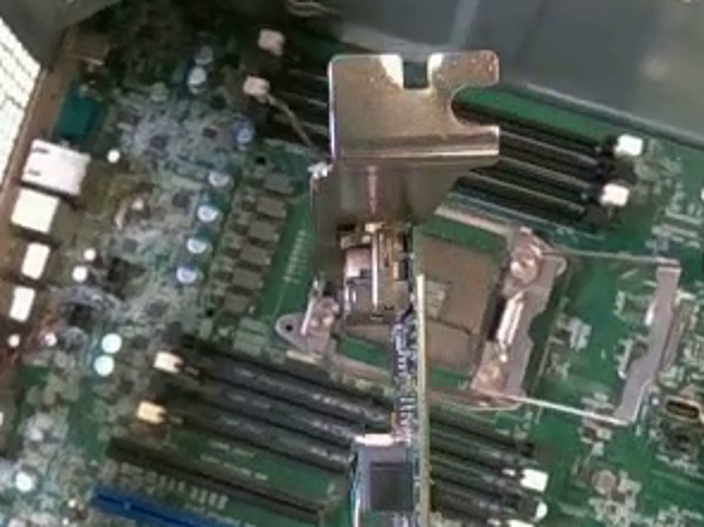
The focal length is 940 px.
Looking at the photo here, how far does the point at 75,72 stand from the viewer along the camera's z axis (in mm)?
392

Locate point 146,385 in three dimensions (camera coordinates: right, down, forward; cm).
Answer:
(-8.3, 4.9, 37.5)

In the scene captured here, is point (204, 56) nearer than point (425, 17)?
No

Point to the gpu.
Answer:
(402, 416)

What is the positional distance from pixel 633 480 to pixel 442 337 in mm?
92

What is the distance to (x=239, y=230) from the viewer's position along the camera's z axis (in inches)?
15.20

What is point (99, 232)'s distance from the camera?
1.272 ft

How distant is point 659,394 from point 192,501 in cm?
18.9

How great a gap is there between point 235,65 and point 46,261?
4.41 inches

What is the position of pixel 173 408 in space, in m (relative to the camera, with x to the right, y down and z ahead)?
(-0.071, 0.058, 0.366)

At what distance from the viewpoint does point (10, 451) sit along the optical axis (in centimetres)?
37.2

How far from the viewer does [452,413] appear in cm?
36.9

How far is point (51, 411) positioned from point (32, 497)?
3.6cm

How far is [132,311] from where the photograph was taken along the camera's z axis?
15.01 inches

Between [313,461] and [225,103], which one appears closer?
[313,461]

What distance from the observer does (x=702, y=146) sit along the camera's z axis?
0.388 m

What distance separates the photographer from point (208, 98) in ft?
1.310
